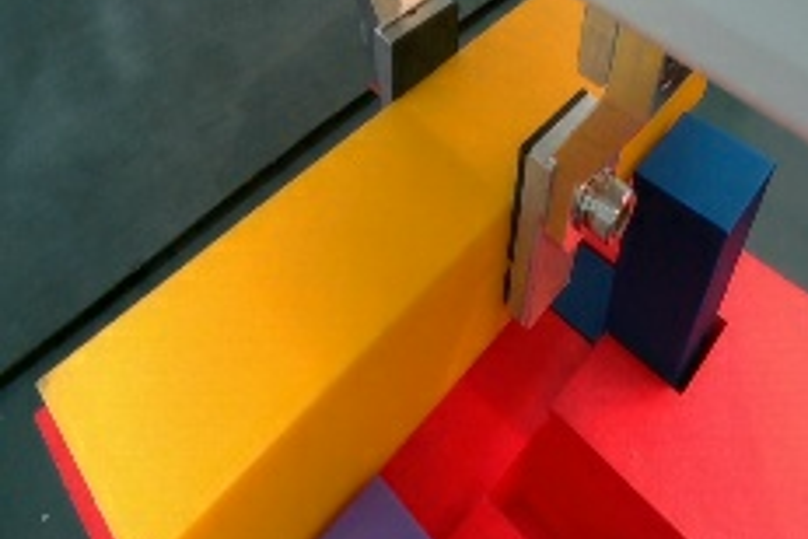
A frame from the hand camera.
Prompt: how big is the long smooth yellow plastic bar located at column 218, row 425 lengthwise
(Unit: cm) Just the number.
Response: 14.0

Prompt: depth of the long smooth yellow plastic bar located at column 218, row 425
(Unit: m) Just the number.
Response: 0.092

